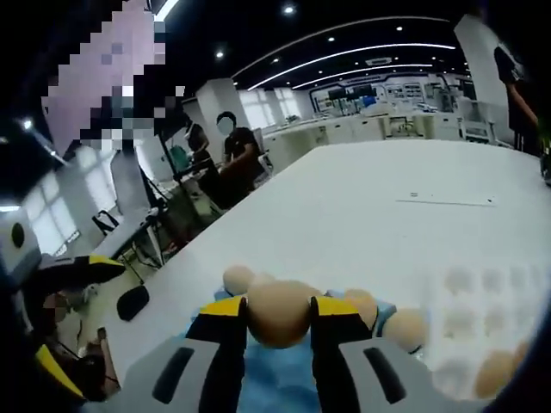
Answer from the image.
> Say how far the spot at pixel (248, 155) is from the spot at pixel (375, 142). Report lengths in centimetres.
Roughly 131.6 centimetres
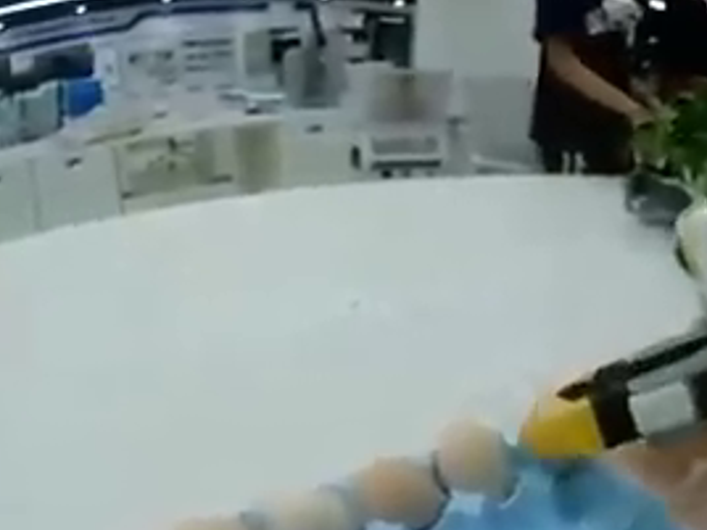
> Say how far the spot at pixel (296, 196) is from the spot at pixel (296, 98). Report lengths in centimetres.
Roughly 256.9 centimetres
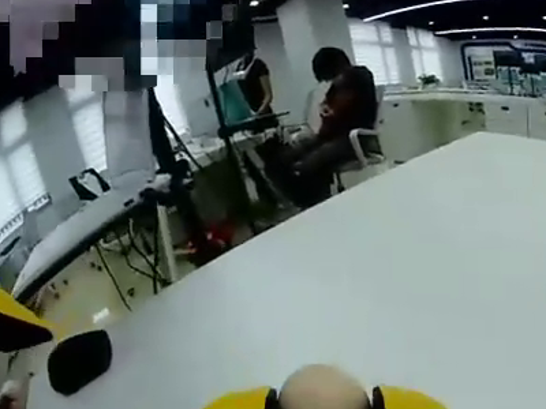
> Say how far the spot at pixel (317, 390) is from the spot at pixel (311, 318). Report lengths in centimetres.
Roughly 14.1 centimetres
